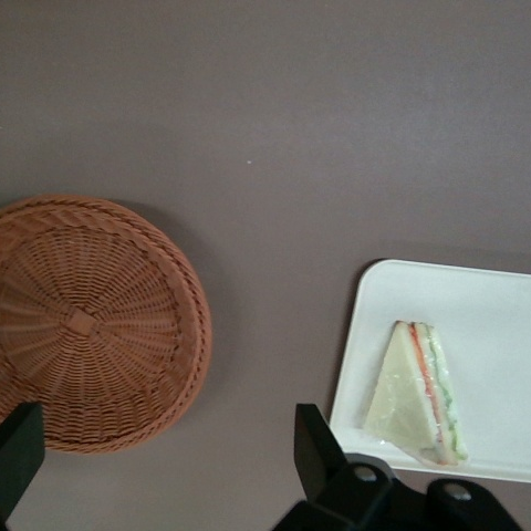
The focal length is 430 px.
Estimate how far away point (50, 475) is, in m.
0.56
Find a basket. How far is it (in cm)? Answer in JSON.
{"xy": [75, 321], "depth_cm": 48.7}
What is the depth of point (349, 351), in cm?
50.3
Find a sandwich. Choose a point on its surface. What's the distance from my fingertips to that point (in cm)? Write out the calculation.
Where the fingertips would meet: at (172, 408), depth: about 16.3 cm
Sandwich: at (416, 394), depth: about 47.1 cm
Forward = object depth - fingertip depth = 47.1 - 16.3 = 30.8 cm
Right of the fingertips: about 24.6 cm
Down from the fingertips: about 8.3 cm
Straight-line distance = sqrt(forward^2 + right^2 + down^2) = sqrt(30.8^2 + 24.6^2 + 8.3^2) = 40.3 cm
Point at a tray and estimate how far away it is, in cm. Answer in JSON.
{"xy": [511, 321], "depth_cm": 49.1}
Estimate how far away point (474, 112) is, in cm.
43.6
